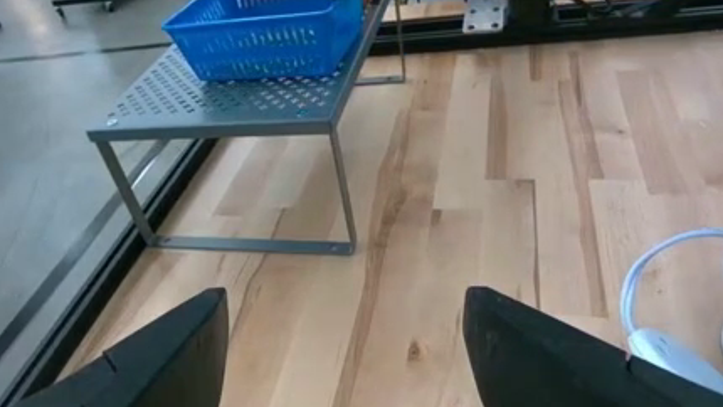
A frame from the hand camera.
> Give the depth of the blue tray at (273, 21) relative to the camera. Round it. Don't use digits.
sixteen inches
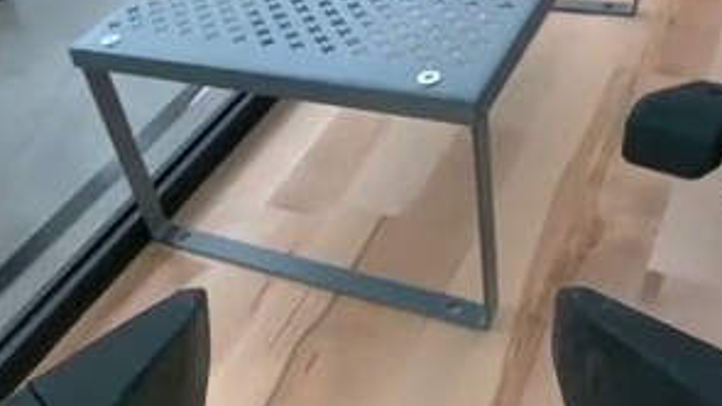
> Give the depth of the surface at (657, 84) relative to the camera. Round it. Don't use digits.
twenty inches
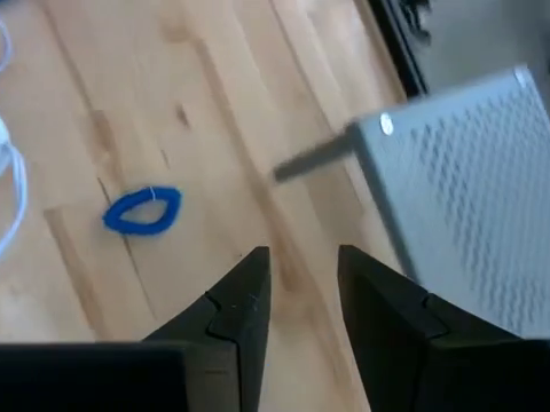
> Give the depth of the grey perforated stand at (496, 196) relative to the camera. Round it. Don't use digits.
eleven inches
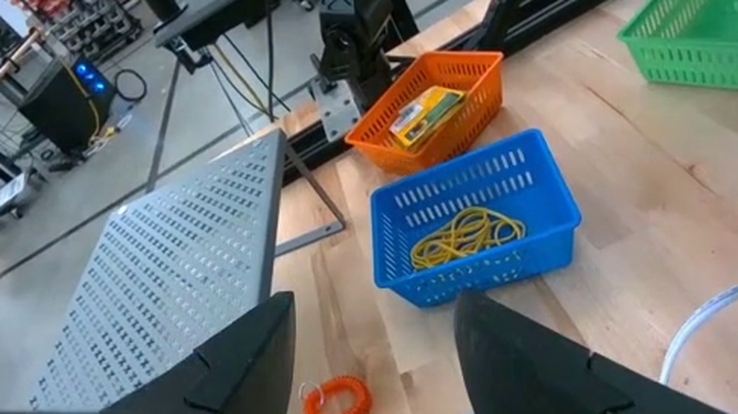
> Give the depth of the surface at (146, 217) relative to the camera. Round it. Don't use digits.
eighteen inches
